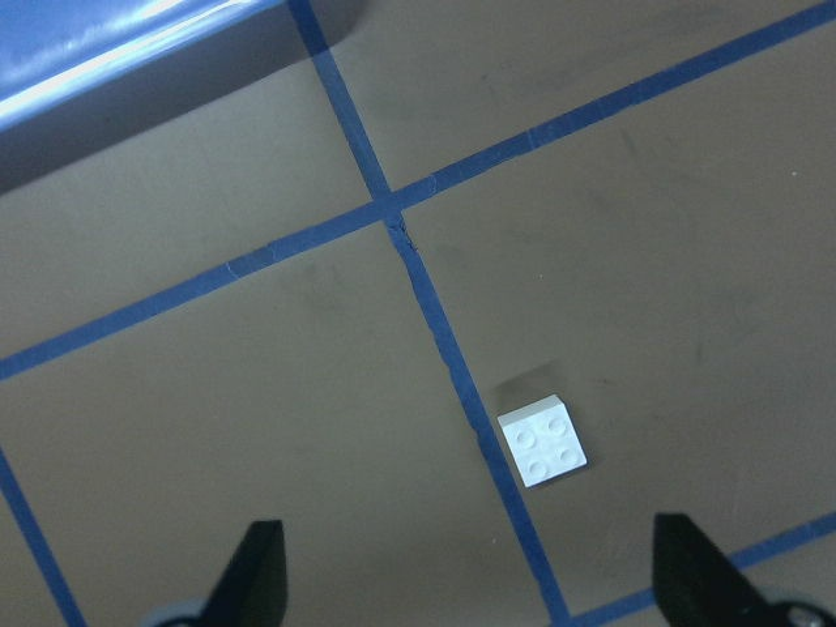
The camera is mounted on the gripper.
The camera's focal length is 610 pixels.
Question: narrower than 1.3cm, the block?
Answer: no

